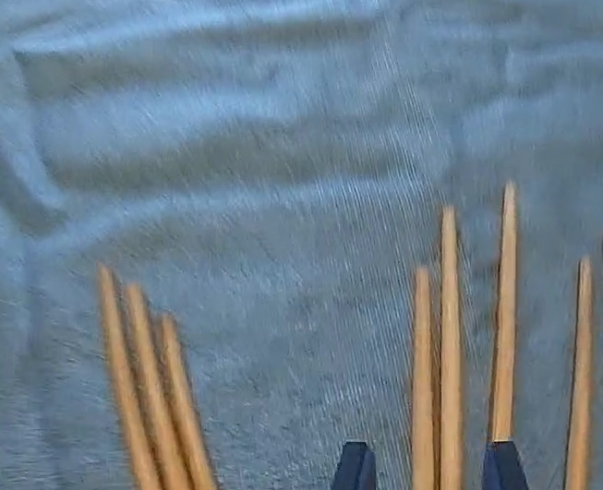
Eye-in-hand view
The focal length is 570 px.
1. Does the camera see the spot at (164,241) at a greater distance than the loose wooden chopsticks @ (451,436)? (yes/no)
yes
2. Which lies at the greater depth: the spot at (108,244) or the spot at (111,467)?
the spot at (108,244)
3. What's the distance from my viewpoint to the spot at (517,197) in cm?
approximately 22.4 cm
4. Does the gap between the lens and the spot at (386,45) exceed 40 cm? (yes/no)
no
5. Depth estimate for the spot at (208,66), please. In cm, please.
approximately 24.9 cm
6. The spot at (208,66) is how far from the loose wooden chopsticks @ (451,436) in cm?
approximately 18.7 cm
